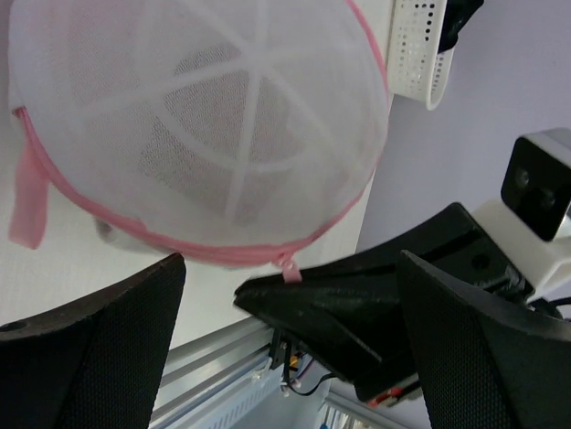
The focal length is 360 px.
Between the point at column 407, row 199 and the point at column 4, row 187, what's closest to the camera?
the point at column 4, row 187
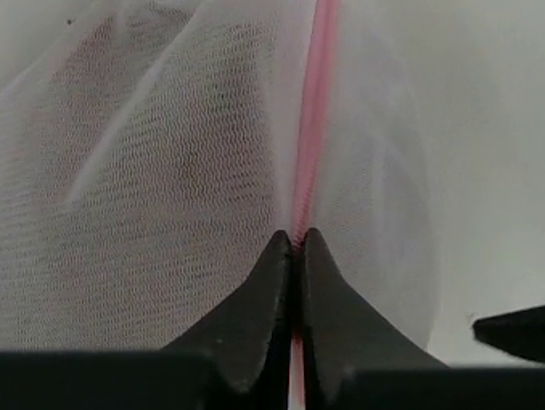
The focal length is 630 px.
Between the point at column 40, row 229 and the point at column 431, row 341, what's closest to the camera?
the point at column 40, row 229
